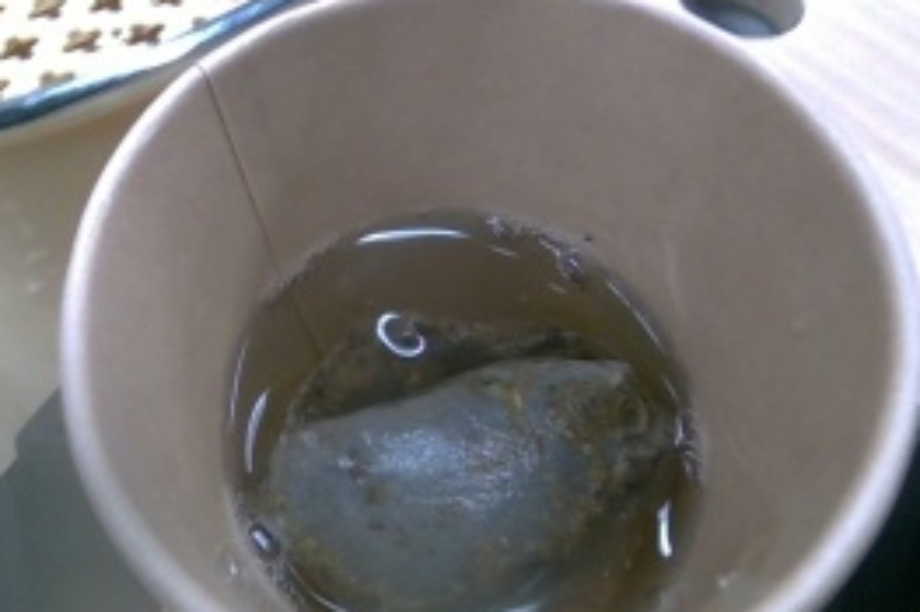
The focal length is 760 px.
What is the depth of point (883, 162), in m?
0.26
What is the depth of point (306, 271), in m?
0.12
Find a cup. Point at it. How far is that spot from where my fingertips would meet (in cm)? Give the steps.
Where the fingertips would meet: at (440, 340), depth ≈ 11.2 cm
Cup: at (543, 103), depth ≈ 9.8 cm
Ahead = object depth - fingertip depth = 9.8 - 11.2 = -1.4 cm
Right of the fingertips ≈ 1.2 cm
Down from the fingertips ≈ -3.1 cm
Distance = sqrt(ahead^2 + right^2 + down^2) = sqrt((-1.4)^2 + 1.2^2 + (-3.1)^2) = 3.6 cm
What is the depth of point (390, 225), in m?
0.12
